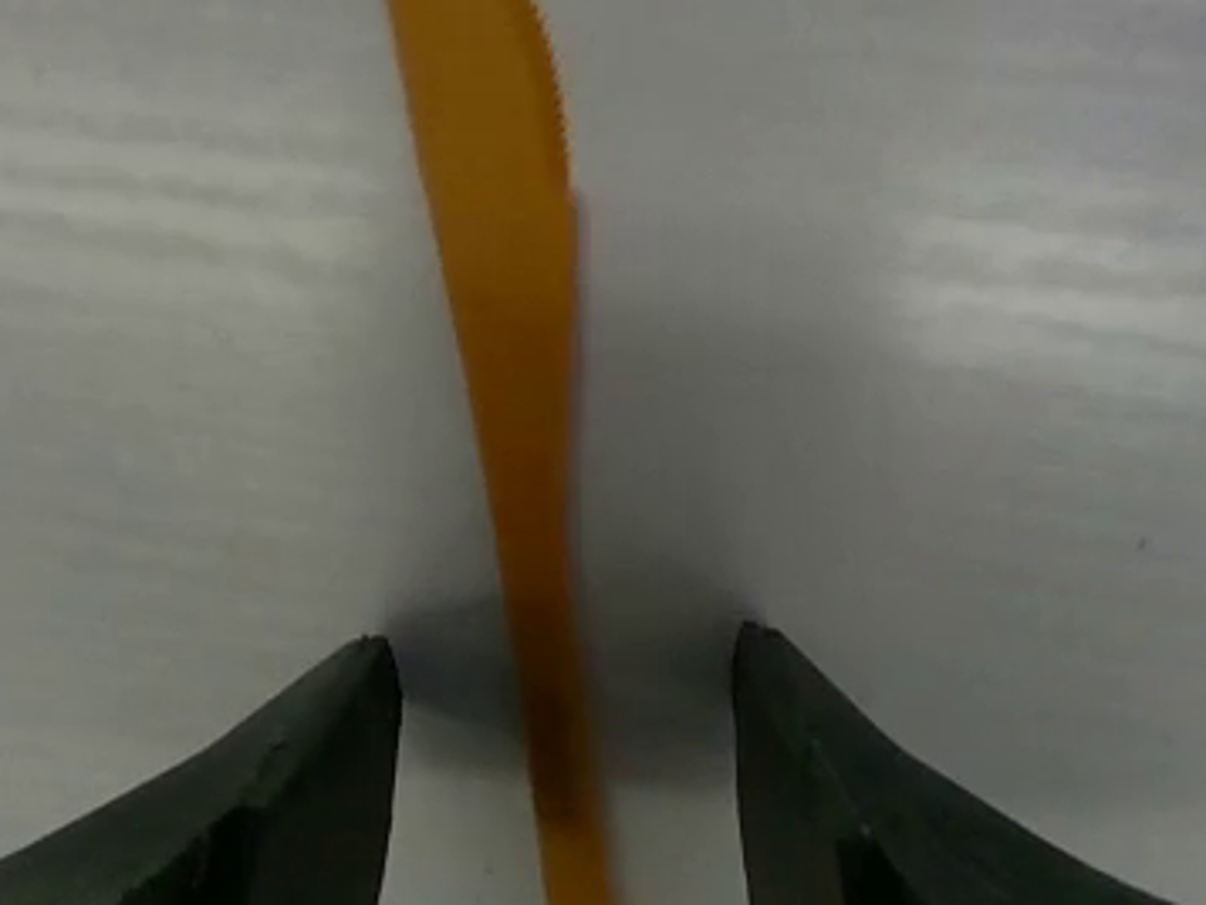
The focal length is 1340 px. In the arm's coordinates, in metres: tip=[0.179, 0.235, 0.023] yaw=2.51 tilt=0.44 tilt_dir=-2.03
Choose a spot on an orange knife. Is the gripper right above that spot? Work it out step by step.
Orange knife: pixel (474, 52)
Spot straight below the gripper: (566, 657)
Offset right in the picture ≈ -0.006 m
Offset up in the picture ≈ 0.065 m
Picture right, in the arm's axes = (cos(yaw), sin(yaw)) = (cos(2.51), sin(2.51)) = (-0.807, 0.590)
Picture up, in the arm's axes = (-sin(yaw), cos(yaw)) = (-0.590, -0.807)
Move = offset right × picture right + offset up × picture up = -0.006 × (-0.807, 0.590) + 0.065 × (-0.590, -0.807) = (-0.034, -0.056) m
Goal = tip + move = (0.179, 0.235) + (-0.034, -0.056) = (0.145, 0.179) m
Distance to move = √((-0.034)² + (-0.056)²) = 0.066 m
Lined up (within 0.02 m)? 0.066 ≥ 0.02, so no
